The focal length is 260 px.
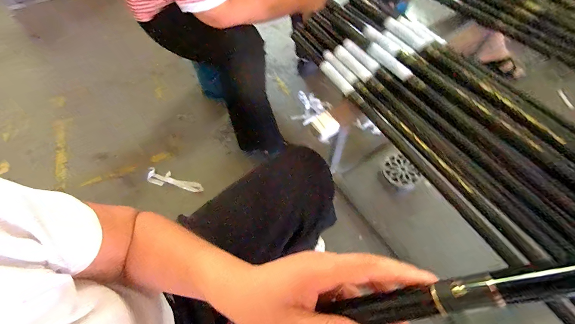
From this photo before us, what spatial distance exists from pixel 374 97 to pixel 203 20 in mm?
456

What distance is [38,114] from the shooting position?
115.2 cm

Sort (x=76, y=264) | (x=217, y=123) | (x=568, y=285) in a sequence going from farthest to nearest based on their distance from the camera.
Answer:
(x=217, y=123), (x=76, y=264), (x=568, y=285)

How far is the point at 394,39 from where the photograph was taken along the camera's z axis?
18.86 inches

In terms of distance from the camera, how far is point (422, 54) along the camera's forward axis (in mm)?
471

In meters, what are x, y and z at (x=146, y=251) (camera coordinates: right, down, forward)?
(-0.165, 0.105, 0.304)

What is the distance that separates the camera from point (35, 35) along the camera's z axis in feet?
4.879

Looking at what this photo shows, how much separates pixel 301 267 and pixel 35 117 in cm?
149.6

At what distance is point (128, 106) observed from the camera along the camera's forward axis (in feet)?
3.924

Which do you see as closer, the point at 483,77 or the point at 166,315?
the point at 166,315

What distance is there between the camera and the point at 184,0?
579mm

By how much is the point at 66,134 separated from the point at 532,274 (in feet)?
4.616

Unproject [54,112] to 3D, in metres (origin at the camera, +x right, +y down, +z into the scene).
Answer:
(-1.039, -0.220, 1.152)

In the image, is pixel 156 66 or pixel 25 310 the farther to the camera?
pixel 156 66

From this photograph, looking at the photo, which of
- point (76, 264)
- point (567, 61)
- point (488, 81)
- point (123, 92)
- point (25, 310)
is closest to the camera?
point (25, 310)

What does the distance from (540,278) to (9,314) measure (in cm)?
30.7

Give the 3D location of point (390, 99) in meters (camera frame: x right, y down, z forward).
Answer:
(0.175, -0.106, 0.439)

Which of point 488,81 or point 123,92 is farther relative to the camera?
point 123,92

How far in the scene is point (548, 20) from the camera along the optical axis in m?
0.519

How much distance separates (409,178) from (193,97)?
94.4 cm

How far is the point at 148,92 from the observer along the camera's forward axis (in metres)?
1.225

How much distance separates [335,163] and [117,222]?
0.701m

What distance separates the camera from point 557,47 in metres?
0.503
